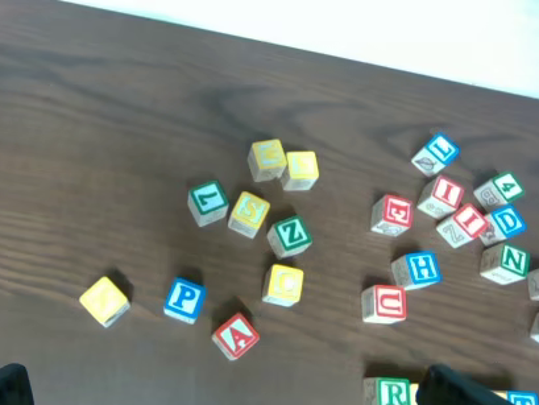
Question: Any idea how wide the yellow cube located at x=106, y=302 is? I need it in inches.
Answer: Measured across, the yellow cube located at x=106, y=302 comes to 1.3 inches.

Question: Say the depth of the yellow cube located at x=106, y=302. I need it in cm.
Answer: The yellow cube located at x=106, y=302 appears at a camera distance of 36.8 centimetres.

